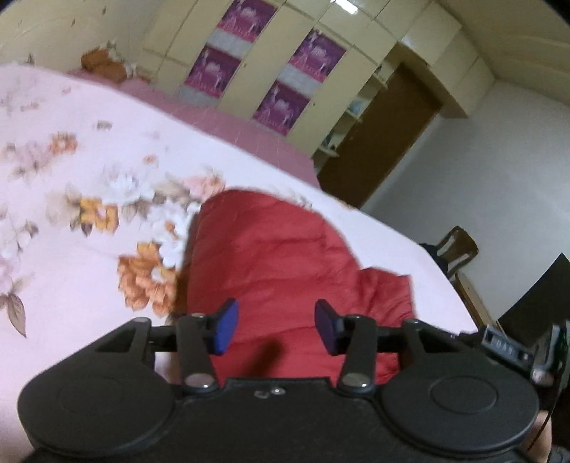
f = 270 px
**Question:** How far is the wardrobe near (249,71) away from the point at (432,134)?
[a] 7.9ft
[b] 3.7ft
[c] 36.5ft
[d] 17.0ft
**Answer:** a

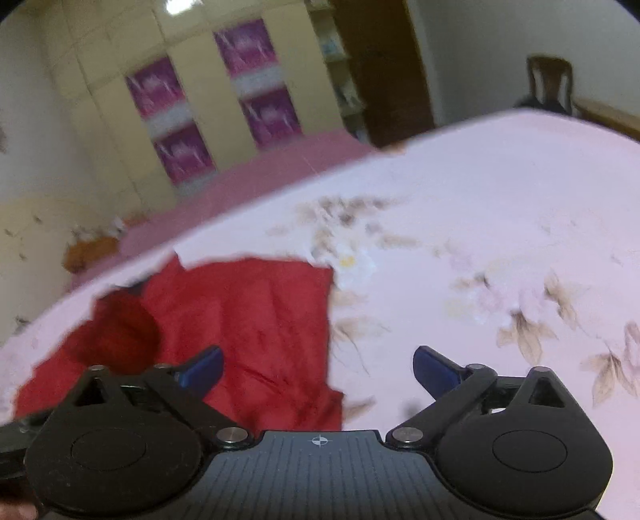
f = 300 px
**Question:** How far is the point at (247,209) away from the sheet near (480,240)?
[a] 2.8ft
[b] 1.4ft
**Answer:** b

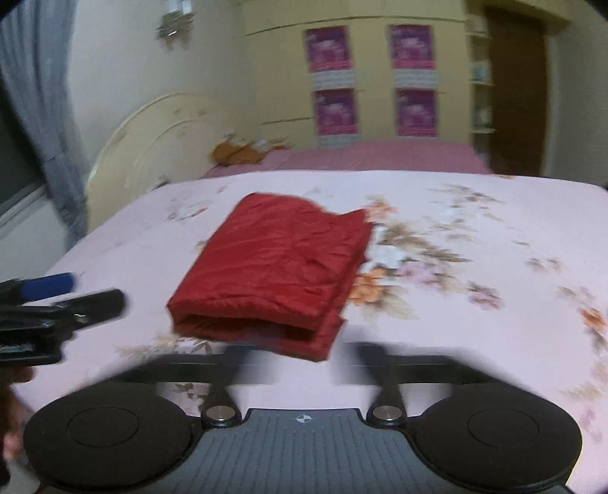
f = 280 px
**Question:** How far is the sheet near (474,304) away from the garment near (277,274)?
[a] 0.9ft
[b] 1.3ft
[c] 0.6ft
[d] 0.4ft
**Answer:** a

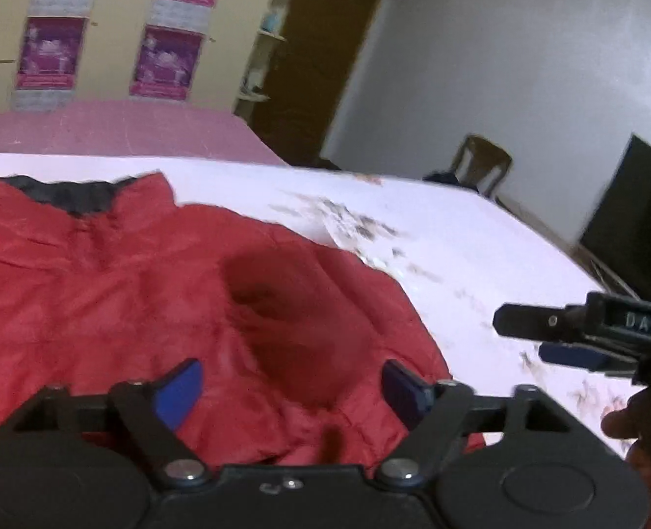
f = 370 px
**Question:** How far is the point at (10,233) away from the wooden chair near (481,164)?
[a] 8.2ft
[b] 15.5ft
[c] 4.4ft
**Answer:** a

